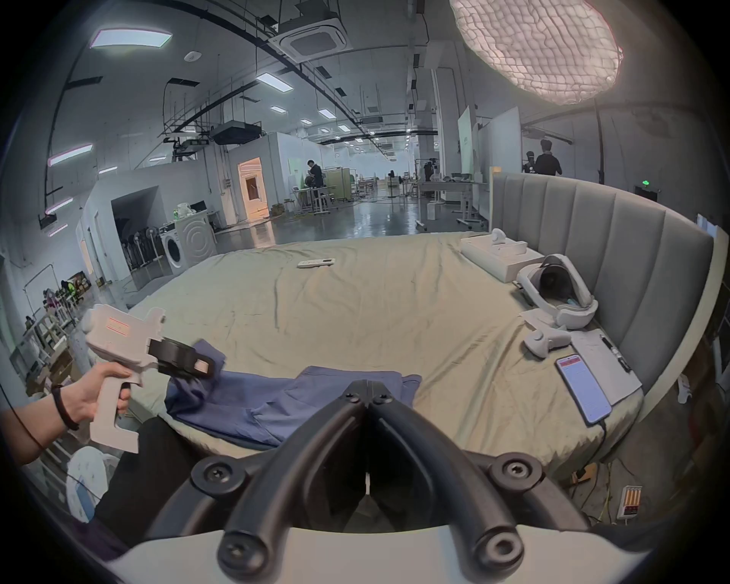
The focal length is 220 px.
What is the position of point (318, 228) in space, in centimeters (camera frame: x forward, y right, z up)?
(416.2, -94.1, 128.7)

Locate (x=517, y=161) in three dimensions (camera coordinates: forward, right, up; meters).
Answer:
(1.899, 1.877, 1.615)

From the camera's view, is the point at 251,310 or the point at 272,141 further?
the point at 272,141

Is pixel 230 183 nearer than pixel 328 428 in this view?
No

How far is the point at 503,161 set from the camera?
7.536 ft

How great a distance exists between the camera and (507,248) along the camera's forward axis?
65.1 cm

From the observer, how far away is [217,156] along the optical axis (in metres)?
5.41

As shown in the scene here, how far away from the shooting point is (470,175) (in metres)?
3.14

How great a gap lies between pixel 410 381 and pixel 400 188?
266.68 inches

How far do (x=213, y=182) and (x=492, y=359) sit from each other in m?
8.63

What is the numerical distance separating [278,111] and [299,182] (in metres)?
2.86

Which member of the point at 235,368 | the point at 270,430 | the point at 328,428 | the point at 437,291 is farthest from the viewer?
the point at 437,291

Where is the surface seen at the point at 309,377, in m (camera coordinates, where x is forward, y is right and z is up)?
(0.361, -0.099, -0.153)

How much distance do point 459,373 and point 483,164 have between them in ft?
13.77

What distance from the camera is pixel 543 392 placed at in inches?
10.64

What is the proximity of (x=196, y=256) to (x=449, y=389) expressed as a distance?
318.2 centimetres

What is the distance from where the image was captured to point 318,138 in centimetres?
606.9

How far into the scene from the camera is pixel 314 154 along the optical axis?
20.694 feet

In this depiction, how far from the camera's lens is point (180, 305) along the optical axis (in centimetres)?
69.9

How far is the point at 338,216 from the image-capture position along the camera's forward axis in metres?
4.89

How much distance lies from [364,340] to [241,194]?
819.7 centimetres

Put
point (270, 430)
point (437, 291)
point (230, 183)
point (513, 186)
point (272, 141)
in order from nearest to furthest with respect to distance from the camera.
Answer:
point (270, 430)
point (437, 291)
point (513, 186)
point (272, 141)
point (230, 183)

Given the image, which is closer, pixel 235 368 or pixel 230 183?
pixel 235 368
